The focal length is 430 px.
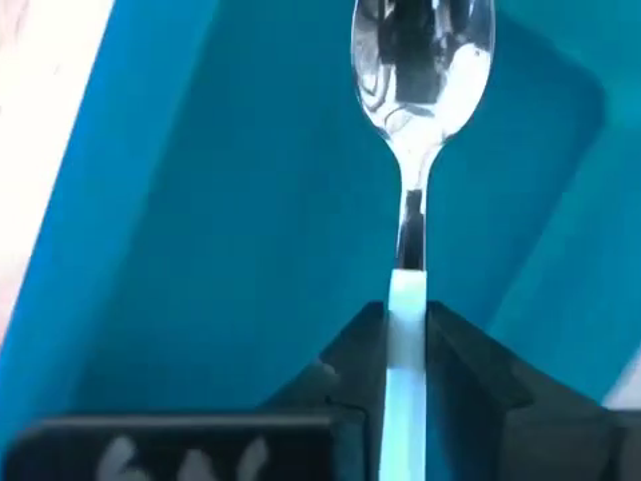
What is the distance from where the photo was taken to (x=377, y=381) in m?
0.07

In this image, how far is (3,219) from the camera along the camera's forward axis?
0.529ft

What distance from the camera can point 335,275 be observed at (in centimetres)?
18.7

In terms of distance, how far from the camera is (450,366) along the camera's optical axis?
0.256ft

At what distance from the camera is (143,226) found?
16.9 centimetres

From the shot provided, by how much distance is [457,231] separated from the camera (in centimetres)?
18.8

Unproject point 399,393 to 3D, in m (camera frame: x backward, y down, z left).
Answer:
(-0.091, 0.033, -0.017)

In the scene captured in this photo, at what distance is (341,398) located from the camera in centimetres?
6.0

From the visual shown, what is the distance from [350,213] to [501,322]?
0.09 m

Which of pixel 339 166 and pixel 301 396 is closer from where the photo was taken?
pixel 301 396

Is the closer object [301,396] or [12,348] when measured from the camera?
[301,396]

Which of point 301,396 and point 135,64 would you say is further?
point 135,64

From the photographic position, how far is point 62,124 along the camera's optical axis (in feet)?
0.50

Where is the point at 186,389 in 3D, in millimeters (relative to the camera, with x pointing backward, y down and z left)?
(-195, 65, 58)

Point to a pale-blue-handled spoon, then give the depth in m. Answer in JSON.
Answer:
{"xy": [418, 80], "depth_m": 0.101}

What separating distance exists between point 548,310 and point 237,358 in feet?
0.45

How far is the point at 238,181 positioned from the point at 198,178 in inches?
0.56

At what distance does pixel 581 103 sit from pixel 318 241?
0.421 feet
